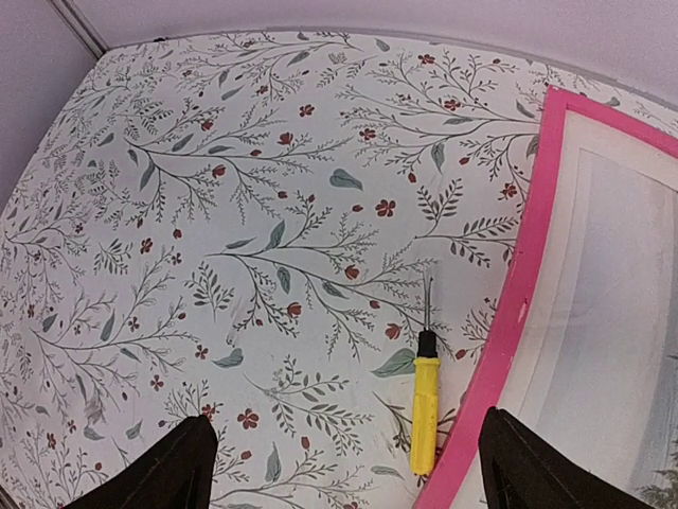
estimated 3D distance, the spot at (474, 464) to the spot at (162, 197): 37.2 centimeters
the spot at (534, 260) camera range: 23.8 centimeters
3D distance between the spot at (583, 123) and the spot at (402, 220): 21.2 centimeters
